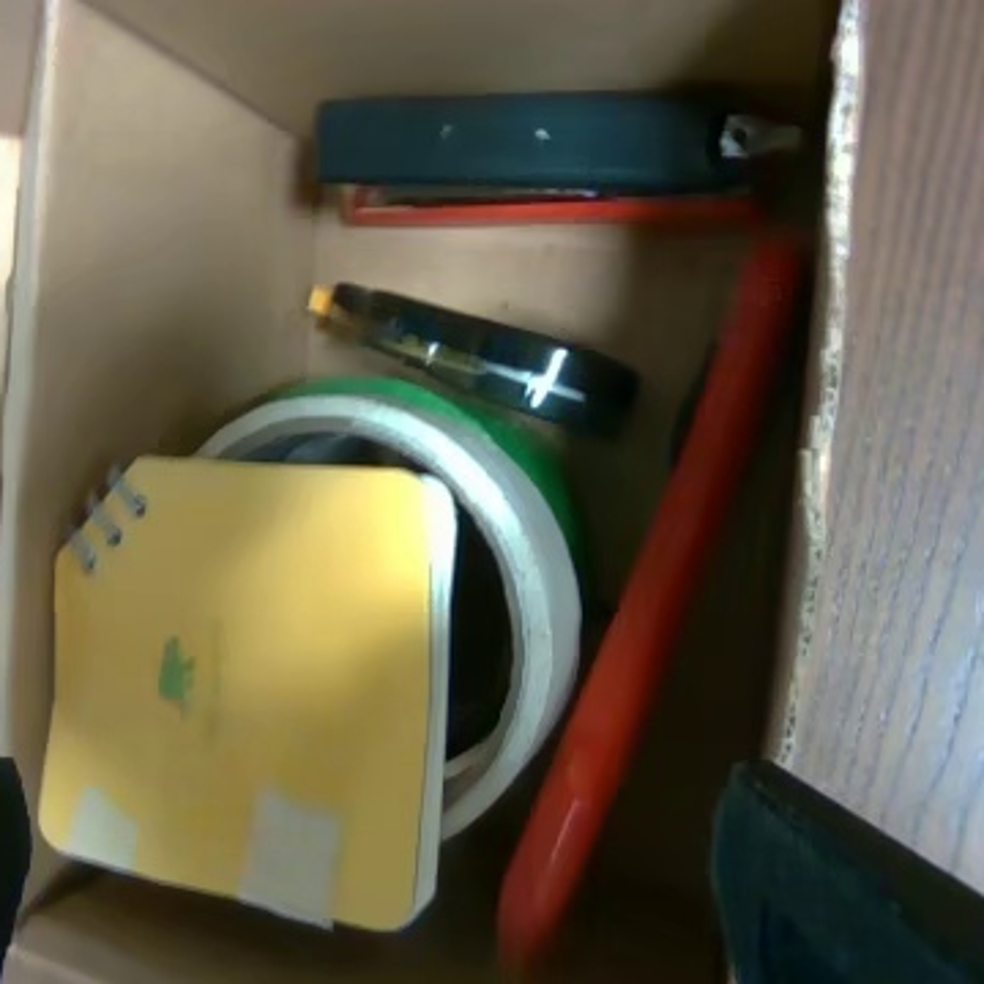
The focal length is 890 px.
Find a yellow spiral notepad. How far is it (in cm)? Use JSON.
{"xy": [255, 575], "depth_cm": 15.8}
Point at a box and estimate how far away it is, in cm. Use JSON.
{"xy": [181, 236], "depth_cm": 20.6}
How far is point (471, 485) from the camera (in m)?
0.154
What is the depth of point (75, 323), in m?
0.181
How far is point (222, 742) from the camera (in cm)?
16.1
